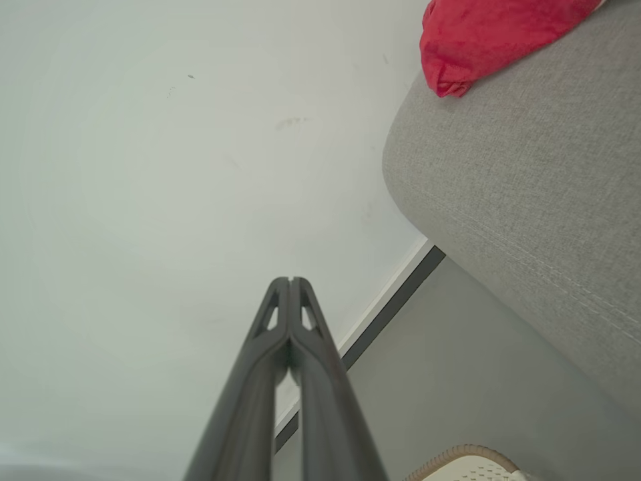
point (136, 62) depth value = 488 mm
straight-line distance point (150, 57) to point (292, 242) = 374 mm
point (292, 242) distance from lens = 642 mm
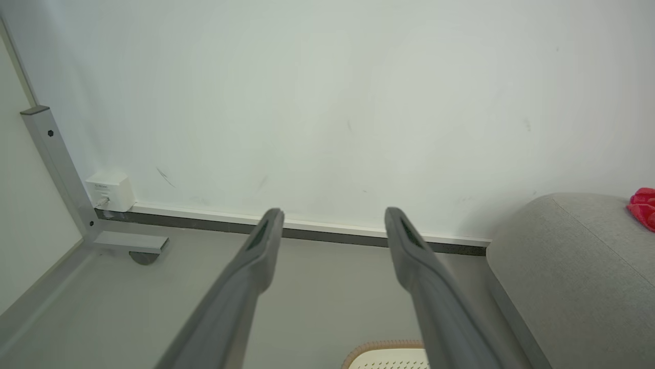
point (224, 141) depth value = 628 mm
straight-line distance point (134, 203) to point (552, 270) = 1051 mm
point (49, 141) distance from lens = 463 mm
